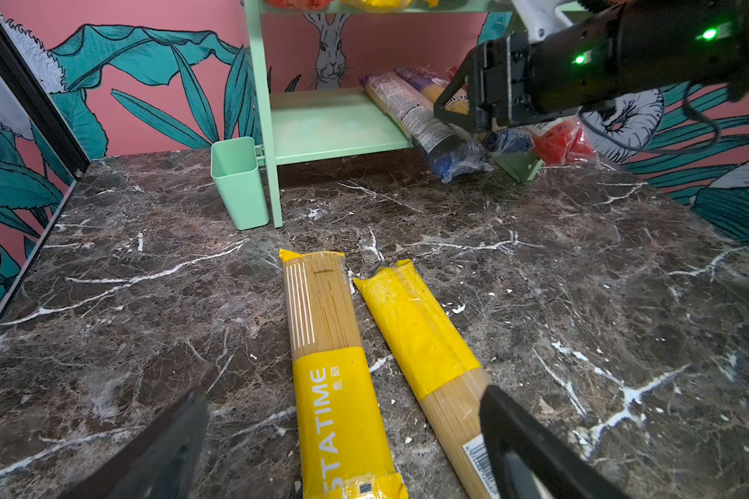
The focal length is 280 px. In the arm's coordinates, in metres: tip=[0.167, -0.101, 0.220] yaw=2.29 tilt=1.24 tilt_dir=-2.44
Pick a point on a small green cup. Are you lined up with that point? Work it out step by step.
Small green cup: pixel (234, 165)
Going straight down, the gripper lands at: (323, 478)
Error right in the image: about -0.155 m
Error up in the image: about 0.362 m
Image right, in the arm's axes = (cos(yaw), sin(yaw)) = (cos(2.29), sin(2.29)) = (-0.659, 0.752)
Image up, in the arm's axes = (-sin(yaw), cos(yaw)) = (-0.752, -0.659)
Move = error right * image right + error up * image up = -0.155 * (-0.659, 0.752) + 0.362 * (-0.752, -0.659) = (-0.170, -0.355) m
New position = tip + move = (0.167, -0.101) + (-0.170, -0.355) = (-0.003, -0.456) m
Distance to move = sqrt((-0.170)^2 + (-0.355)^2) = 0.394 m
Lined up (within 0.02 m)? 0.394 >= 0.02, so no
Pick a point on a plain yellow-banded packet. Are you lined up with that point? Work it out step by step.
Plain yellow-banded packet: pixel (442, 369)
Going straight down, the gripper lands at: (323, 478)
Error right in the image: about 0.121 m
Error up in the image: about 0.083 m
Image right, in the arm's axes = (cos(yaw), sin(yaw)) = (cos(2.29), sin(2.29)) = (-0.659, 0.752)
Image up, in the arm's axes = (-sin(yaw), cos(yaw)) = (-0.752, -0.659)
Move = error right * image right + error up * image up = 0.121 * (-0.659, 0.752) + 0.083 * (-0.752, -0.659) = (-0.142, 0.036) m
New position = tip + move = (0.167, -0.101) + (-0.142, 0.036) = (0.025, -0.065) m
Distance to move = sqrt((-0.142)^2 + 0.036^2) = 0.146 m
Lined up (within 0.02 m)? 0.146 >= 0.02, so no
